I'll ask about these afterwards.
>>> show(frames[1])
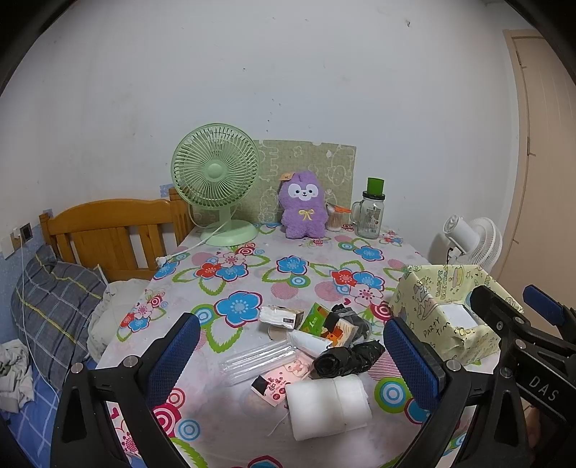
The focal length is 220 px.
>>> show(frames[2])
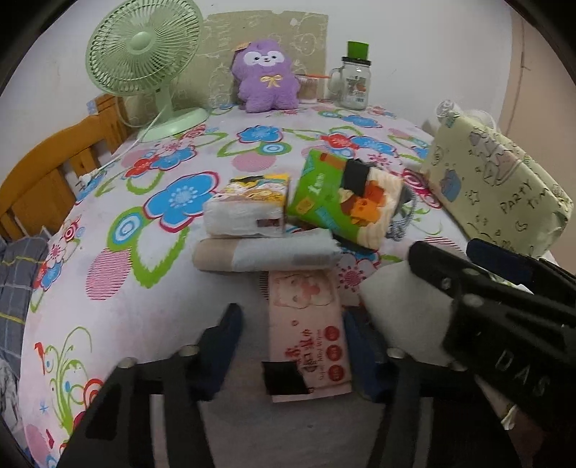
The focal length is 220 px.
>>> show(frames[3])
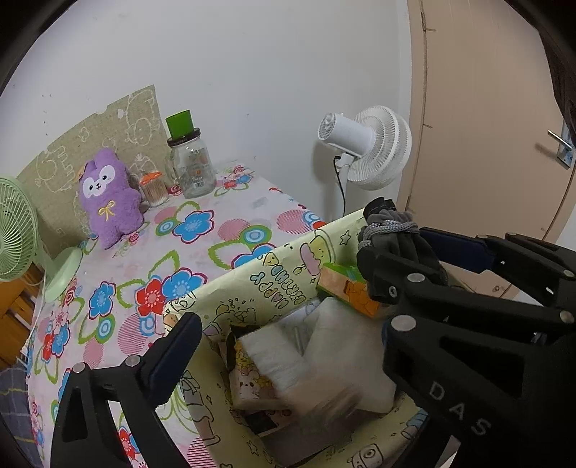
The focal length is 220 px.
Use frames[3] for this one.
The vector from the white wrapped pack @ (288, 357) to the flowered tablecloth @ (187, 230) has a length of 0.301 m.
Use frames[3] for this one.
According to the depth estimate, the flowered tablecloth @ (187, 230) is 0.360 m from the camera.
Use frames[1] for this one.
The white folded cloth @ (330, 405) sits 0.195 m from the camera.
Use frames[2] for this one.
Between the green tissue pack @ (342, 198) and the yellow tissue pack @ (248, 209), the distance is 0.063 m.
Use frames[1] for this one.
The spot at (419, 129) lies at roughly 0.644 m from the camera.
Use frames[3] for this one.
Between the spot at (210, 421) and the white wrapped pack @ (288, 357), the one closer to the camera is the spot at (210, 421).
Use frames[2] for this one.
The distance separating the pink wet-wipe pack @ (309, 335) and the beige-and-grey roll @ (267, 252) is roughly 0.052 m.
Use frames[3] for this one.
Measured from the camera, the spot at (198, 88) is 0.403 m away.
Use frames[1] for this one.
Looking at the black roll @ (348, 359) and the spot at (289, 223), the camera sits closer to the black roll @ (348, 359).
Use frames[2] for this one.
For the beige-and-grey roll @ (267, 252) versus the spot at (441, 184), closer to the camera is the beige-and-grey roll @ (267, 252).
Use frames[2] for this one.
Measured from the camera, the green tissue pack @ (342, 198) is 0.144 m away.
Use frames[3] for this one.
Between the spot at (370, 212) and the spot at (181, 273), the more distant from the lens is the spot at (181, 273).
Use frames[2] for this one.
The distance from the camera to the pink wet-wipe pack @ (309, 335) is 0.110 m.
